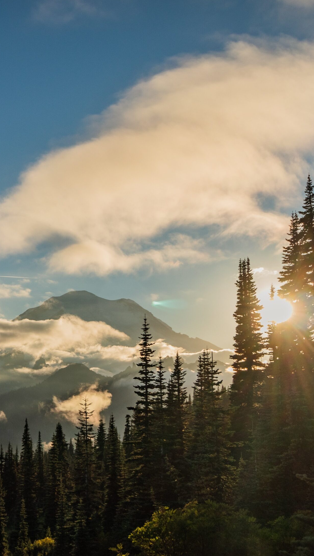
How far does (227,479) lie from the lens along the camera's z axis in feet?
106

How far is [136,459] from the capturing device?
42846 millimetres

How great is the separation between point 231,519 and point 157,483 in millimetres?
22084

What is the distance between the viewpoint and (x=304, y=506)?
2565cm

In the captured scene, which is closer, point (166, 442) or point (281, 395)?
point (281, 395)

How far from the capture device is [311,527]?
42.5 ft

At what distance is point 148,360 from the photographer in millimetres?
46711

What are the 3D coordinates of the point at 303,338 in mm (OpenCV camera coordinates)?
(14261, 5933, 37604)

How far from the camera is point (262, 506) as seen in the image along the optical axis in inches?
1087

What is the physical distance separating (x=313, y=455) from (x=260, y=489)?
4751mm

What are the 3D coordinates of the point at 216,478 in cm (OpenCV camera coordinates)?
(500, 1691, 3215)

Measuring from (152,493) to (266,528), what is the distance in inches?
791

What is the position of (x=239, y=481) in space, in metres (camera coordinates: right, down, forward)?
(6.84, 16.97, 31.89)

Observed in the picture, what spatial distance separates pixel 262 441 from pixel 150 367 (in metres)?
16.6

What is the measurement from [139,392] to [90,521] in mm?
18723

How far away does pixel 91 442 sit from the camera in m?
54.8

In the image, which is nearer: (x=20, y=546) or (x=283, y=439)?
(x=283, y=439)

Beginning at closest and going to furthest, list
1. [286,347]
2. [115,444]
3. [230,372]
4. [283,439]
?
[283,439] < [286,347] < [230,372] < [115,444]

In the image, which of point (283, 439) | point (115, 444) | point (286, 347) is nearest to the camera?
point (283, 439)

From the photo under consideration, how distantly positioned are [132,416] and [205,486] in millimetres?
23005

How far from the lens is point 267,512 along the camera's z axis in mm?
26462

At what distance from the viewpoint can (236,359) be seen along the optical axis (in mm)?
52084
